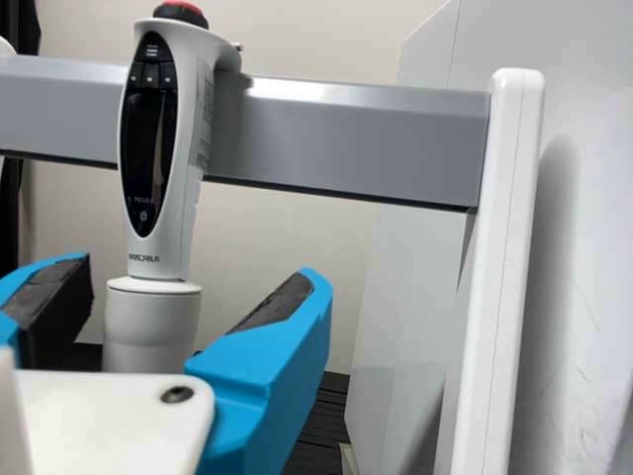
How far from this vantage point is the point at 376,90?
0.191 m

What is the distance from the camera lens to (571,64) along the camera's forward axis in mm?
200

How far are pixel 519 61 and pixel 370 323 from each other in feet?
1.020

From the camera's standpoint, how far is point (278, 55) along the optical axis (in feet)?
2.779

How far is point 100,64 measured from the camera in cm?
21.3

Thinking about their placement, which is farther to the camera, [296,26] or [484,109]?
[296,26]

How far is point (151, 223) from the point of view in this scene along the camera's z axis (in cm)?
18.0

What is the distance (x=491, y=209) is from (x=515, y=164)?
0.021m

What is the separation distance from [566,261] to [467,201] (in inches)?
2.04

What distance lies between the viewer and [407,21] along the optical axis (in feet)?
2.632

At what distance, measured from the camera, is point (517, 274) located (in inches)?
6.72

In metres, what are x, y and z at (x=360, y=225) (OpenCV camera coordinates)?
(0.086, -0.025, 0.828)

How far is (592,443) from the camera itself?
0.164 m

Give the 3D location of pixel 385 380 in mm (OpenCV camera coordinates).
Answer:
(64, 132, 403)

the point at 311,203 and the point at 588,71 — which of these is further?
the point at 311,203

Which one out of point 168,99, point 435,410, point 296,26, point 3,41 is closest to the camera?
point 168,99

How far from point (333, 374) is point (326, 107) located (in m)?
0.603

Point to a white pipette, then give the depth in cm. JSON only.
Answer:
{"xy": [159, 167], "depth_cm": 17.9}
